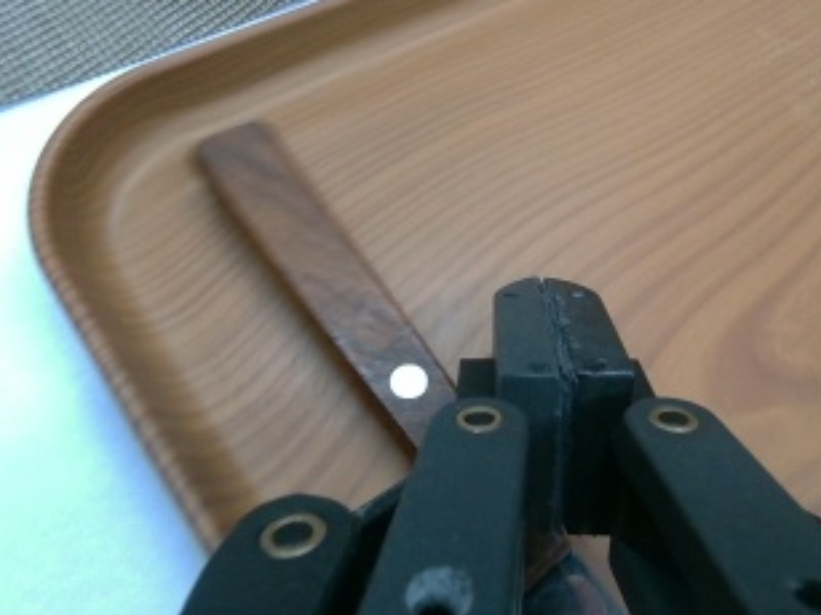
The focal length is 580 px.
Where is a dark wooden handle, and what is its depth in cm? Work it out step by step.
Location: (319, 255)
Edge pixels: (301, 301), (363, 254)
Size in pixels = √((363 − 301)² + (301 − 254)²) = 78 px
Physical size ≈ 1.5 cm
Depth = focal length × physical size ÷ size in pixels = 580 × 1.5 ÷ 78 = 11.2 cm
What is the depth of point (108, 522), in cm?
9.4
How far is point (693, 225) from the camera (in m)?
0.135
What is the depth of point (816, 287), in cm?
13.3
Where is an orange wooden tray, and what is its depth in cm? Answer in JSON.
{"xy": [747, 175], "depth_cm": 14.4}
